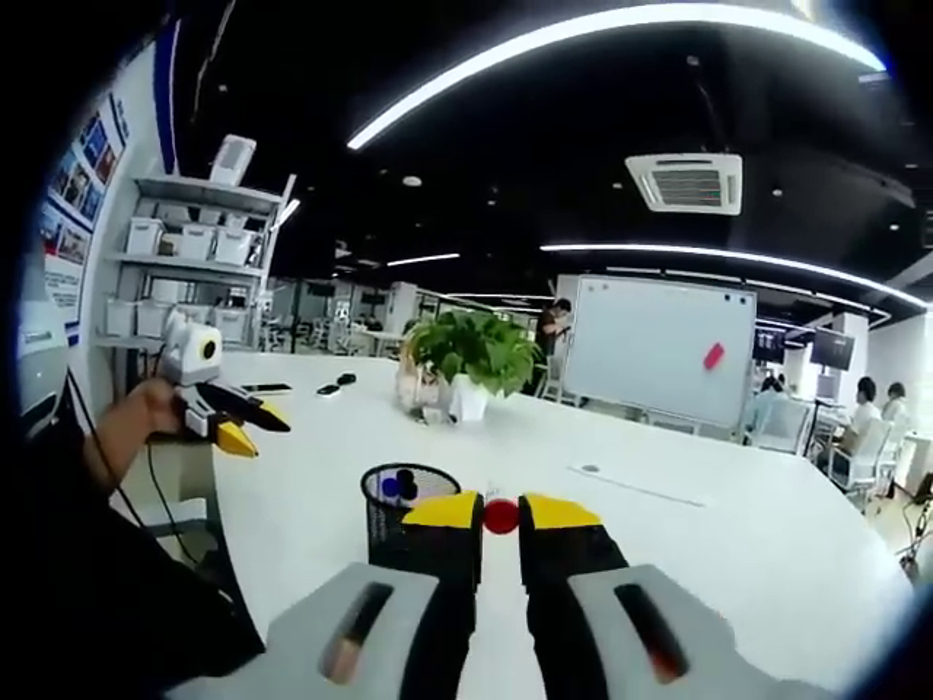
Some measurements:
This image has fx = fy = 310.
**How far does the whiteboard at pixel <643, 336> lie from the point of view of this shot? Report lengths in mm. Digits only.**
1291

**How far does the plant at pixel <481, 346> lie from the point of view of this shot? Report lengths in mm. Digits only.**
765

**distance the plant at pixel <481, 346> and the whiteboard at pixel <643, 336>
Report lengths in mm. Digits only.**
902

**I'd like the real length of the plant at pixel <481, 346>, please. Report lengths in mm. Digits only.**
361

